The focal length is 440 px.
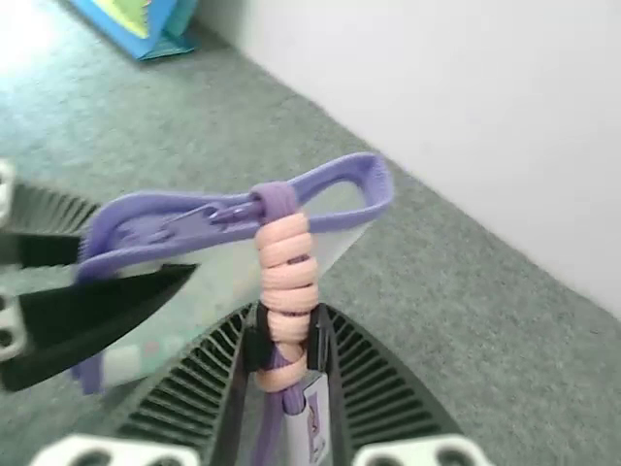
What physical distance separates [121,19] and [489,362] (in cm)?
55.7

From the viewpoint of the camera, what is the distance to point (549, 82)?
16.24 inches

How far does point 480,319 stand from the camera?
41.5 cm

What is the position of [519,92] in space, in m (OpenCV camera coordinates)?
(0.197, -0.139, 0.434)

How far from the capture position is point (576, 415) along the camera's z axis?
0.380 meters

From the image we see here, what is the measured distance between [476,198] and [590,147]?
0.425ft

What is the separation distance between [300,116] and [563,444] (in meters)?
0.421

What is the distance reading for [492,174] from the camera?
1.616 feet

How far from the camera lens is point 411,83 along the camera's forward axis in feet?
1.637

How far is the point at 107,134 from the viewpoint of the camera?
1.412 ft

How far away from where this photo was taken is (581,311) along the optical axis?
0.455 meters

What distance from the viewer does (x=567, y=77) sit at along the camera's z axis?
1.317 feet

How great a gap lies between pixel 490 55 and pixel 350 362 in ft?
1.391

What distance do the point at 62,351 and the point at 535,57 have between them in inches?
17.32

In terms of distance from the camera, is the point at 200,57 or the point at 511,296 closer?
the point at 511,296

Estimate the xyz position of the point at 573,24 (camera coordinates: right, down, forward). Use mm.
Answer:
(220, -181, 378)

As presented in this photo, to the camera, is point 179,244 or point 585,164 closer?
point 179,244

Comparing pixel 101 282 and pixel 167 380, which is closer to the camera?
pixel 167 380

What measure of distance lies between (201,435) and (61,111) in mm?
451

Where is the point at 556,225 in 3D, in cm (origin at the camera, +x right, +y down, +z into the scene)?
(25.7, -0.9, 47.7)

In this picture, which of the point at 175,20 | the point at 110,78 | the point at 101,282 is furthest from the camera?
the point at 175,20

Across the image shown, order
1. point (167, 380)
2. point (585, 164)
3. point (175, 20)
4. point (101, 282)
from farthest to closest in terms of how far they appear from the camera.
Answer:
point (175, 20)
point (585, 164)
point (101, 282)
point (167, 380)

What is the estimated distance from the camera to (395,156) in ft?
1.741
